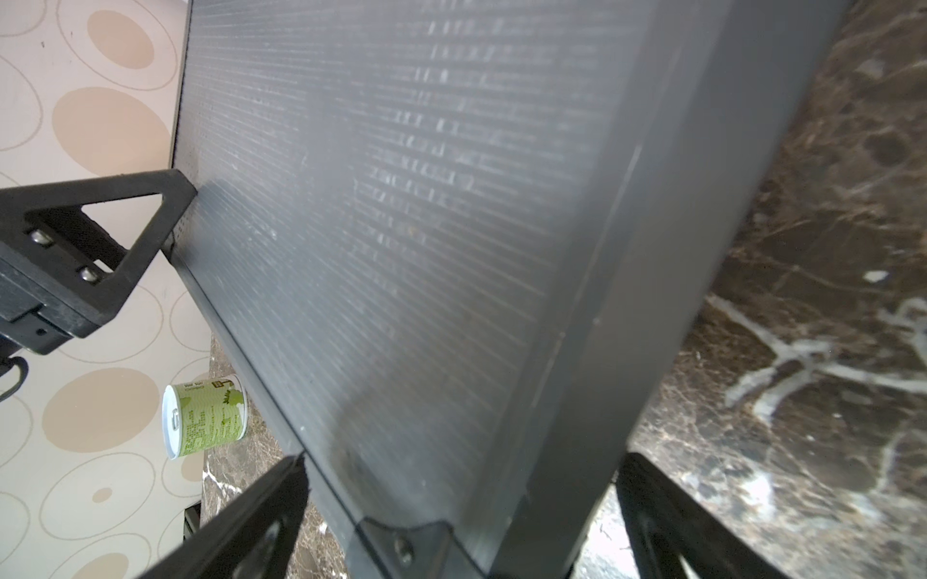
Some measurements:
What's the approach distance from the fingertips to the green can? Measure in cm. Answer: The green can: 19.9 cm.
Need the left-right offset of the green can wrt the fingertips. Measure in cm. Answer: Looks like 28.4 cm to the left.
